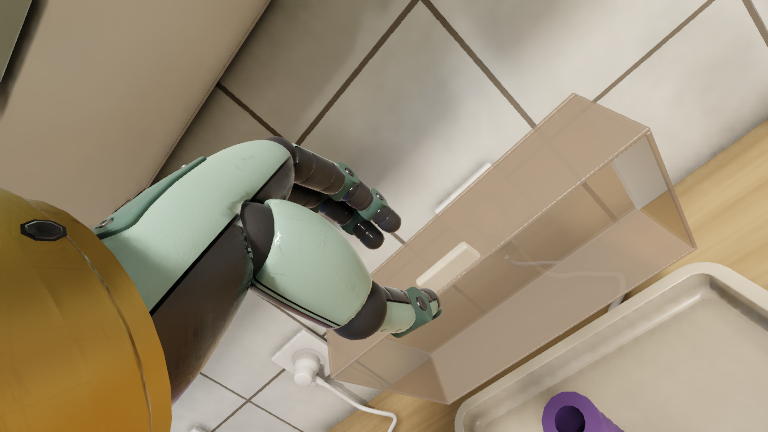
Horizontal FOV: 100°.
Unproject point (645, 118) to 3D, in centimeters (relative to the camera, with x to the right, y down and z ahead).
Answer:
(27.6, -10.3, 34.2)

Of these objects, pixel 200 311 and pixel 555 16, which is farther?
pixel 555 16

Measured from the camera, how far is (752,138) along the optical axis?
1.090ft

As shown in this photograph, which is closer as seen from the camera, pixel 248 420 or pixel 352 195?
pixel 352 195

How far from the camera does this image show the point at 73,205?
0.28m

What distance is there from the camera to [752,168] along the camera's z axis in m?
0.31

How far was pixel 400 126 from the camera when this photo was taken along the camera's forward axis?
0.35 m

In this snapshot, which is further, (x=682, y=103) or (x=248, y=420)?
(x=248, y=420)

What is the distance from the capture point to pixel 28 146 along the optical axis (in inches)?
7.41

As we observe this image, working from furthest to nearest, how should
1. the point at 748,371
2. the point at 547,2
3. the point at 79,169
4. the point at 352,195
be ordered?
the point at 547,2 > the point at 79,169 > the point at 748,371 > the point at 352,195

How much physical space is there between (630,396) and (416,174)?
0.27 meters

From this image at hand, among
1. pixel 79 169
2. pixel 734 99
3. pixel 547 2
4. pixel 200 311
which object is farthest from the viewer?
pixel 734 99

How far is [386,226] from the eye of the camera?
164mm

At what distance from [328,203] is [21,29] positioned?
156mm

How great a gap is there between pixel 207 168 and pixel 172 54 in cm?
22.3

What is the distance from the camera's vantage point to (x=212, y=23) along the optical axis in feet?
0.83

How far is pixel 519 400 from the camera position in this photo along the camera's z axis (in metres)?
0.29

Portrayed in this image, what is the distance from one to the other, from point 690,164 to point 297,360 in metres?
0.55

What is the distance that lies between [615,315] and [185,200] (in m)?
0.31

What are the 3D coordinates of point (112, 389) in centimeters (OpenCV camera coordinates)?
(-3.1, 2.0, 3.7)

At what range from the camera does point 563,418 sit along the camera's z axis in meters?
0.20

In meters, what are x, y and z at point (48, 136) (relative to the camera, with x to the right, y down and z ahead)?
(-0.203, -0.048, 0.196)

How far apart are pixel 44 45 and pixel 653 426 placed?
0.41m
